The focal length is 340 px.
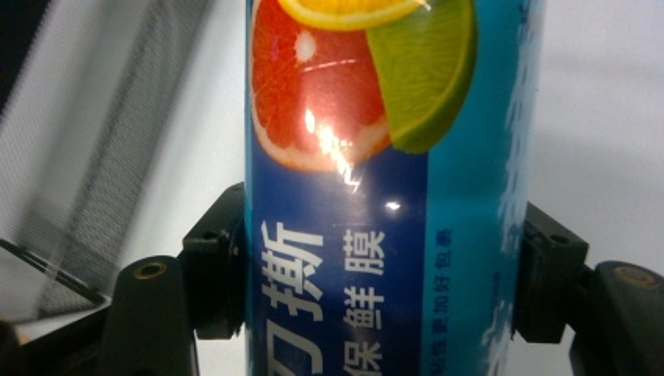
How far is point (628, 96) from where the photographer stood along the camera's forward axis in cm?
19.0

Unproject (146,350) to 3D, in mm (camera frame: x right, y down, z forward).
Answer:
(-26, 23, 47)

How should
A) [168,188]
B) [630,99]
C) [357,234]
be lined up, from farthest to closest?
[168,188] → [630,99] → [357,234]

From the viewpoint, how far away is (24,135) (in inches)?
14.91

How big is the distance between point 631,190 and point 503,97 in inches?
7.19

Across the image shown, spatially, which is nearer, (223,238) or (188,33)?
(223,238)

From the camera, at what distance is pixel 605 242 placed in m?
0.181

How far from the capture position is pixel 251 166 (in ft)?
0.221

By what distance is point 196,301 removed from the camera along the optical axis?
7.3 cm

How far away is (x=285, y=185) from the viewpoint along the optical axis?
0.199 ft

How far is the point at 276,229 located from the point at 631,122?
0.220 metres

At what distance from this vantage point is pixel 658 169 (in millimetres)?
179

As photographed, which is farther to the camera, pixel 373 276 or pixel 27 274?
pixel 27 274

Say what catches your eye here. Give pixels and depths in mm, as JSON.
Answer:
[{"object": "roll", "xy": [384, 188], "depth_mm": 56}]

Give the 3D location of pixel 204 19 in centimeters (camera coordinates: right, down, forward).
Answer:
(-11.7, -15.5, 31.2)

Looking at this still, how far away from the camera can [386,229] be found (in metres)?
0.057

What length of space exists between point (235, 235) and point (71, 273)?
0.313m

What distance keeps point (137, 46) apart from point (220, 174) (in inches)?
6.99
